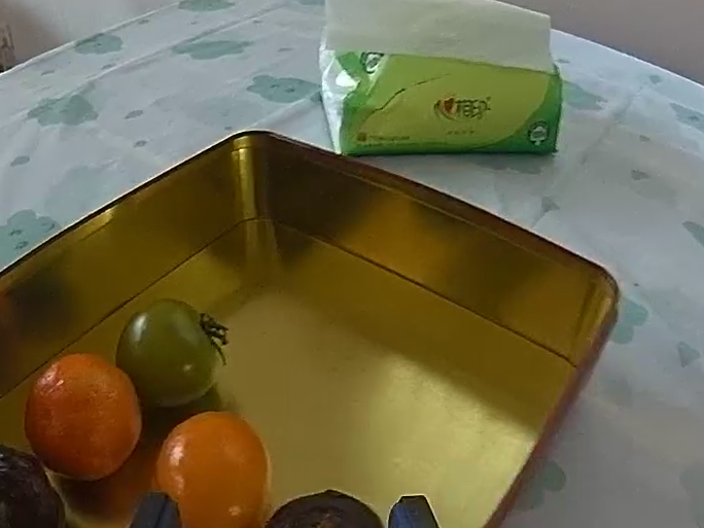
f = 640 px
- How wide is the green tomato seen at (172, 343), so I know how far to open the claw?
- About 35 millimetres
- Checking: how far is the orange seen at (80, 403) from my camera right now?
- About 188 millimetres
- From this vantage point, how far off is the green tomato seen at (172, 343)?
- About 209 millimetres
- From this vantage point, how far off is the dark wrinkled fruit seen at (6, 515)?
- About 171 millimetres
